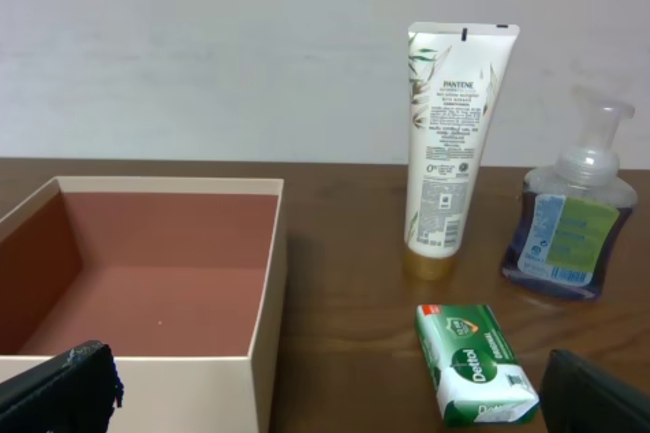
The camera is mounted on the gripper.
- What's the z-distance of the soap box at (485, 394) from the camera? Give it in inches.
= 10.3
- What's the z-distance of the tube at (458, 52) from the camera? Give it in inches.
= 12.4
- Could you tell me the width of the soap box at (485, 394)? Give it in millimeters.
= 55
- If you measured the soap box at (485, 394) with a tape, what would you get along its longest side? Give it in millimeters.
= 83
